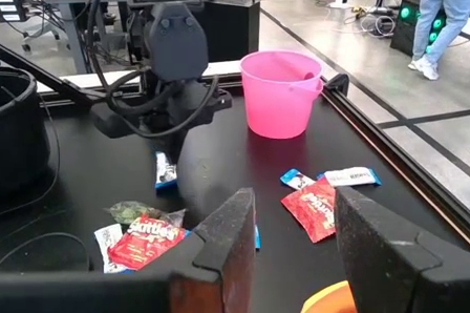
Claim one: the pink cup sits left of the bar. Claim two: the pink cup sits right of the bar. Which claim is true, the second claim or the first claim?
The second claim.
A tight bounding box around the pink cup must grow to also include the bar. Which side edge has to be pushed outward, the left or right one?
Left.
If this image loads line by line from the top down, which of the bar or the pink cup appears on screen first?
The pink cup.
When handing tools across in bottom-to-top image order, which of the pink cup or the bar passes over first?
The bar.
